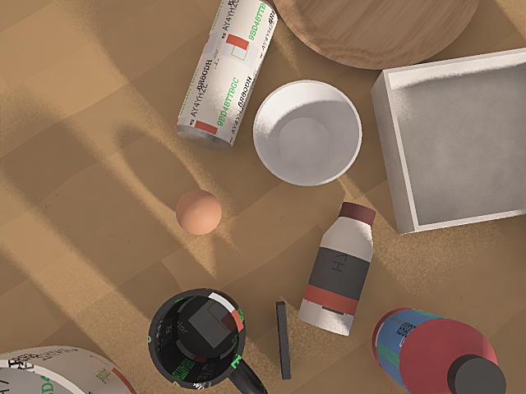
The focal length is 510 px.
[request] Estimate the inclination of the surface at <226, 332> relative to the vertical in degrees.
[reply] 90
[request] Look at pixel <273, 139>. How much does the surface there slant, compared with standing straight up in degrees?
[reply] 34
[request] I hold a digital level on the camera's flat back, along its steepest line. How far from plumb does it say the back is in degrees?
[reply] 82
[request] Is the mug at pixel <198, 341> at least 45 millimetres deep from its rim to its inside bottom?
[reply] yes
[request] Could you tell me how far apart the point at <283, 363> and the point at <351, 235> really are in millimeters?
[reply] 118
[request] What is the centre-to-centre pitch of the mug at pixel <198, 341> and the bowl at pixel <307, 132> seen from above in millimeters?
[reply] 186
